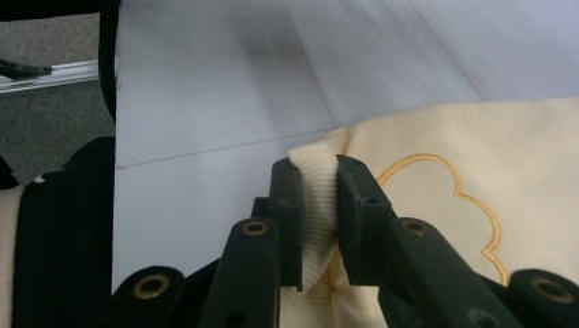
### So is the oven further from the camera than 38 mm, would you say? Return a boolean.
I don't see an oven.

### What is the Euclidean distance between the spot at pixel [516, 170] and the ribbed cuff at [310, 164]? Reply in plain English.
About 109 mm, straight-line.

